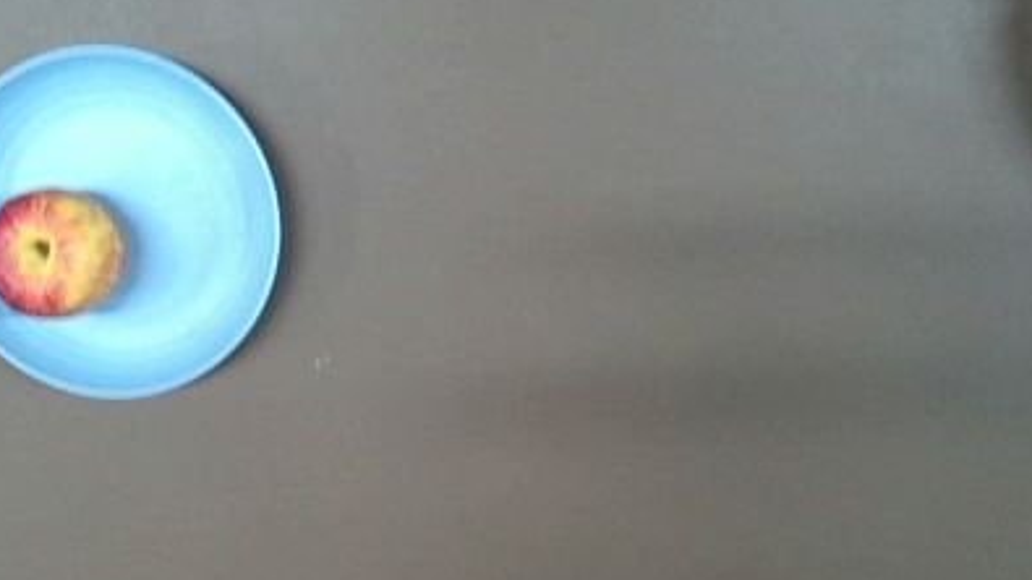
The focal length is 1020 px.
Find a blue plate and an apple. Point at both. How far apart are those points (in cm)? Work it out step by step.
Blue plate: at (124, 126), depth ≈ 58.0 cm
Apple: at (53, 249), depth ≈ 53.9 cm
Gap across the image ≈ 7.8 cm
Depth gap = 58.0 - 53.9 = 4.1 cm
Distance = sqrt(gap across the image^2 + depth gap^2) = sqrt(7.8^2 + 4.1^2) = 8.8 cm
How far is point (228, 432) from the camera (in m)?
0.623
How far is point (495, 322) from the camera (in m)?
0.606
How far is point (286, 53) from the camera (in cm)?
57.7
